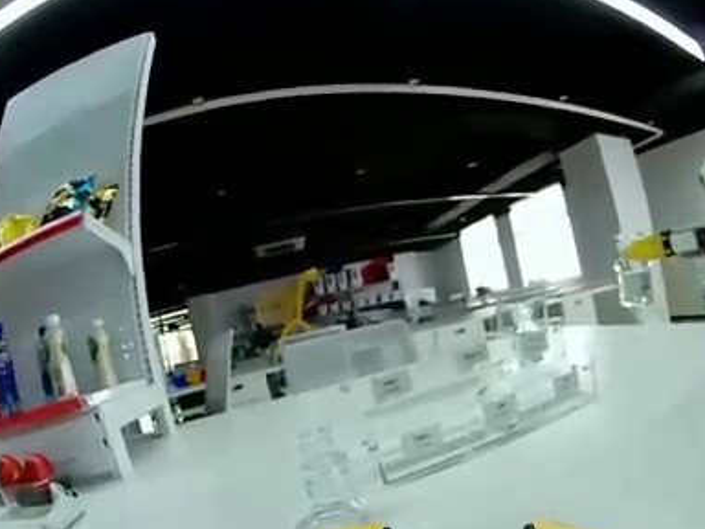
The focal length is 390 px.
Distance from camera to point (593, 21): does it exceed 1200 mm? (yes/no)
yes
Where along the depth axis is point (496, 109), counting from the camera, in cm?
354.9 cm
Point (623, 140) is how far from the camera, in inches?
154.1 in
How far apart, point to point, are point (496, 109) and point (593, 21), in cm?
143.1 cm
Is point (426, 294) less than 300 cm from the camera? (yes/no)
no
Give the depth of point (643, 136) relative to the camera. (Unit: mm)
3946 mm
